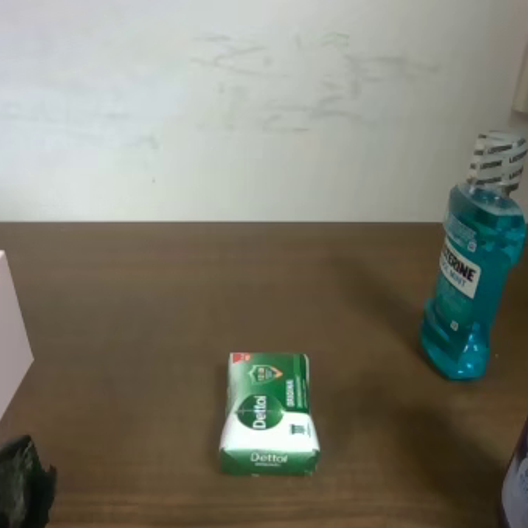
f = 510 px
[request] Quick one: fingertip distance to the green soap packet at (267, 434)?
[reply] 20.2 cm
[request] Along the gripper's pointing direction, would the teal mouthwash bottle at (485, 222) lie beyond a 46 cm advance? True or false?
[reply] False
[request] In this picture, the teal mouthwash bottle at (485, 222) is left of the gripper or right?
[reply] Right
